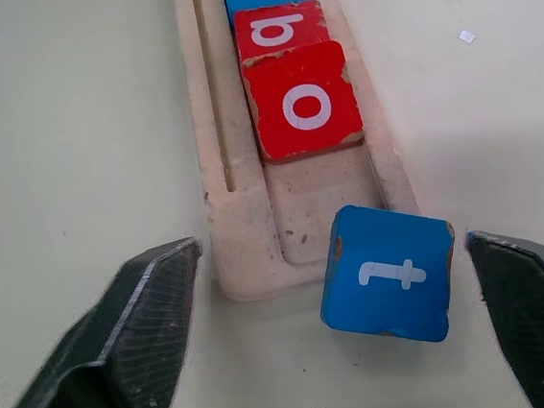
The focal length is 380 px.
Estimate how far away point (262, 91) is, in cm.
11.6
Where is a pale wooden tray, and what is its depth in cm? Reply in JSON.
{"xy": [272, 211], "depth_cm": 11.2}
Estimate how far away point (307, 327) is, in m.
0.10
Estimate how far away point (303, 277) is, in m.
0.10
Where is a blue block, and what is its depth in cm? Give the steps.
Position in the image: (387, 282)
Edge pixels: (328, 265), (449, 281)
Size in pixels = sqrt((449 - 328)**2 + (281 - 265)**2) = 122 px
Real size ~ 3.1 cm
Depth = focal length * real size / size in pixels = 380 * 3.1 / 122 = 9.7 cm
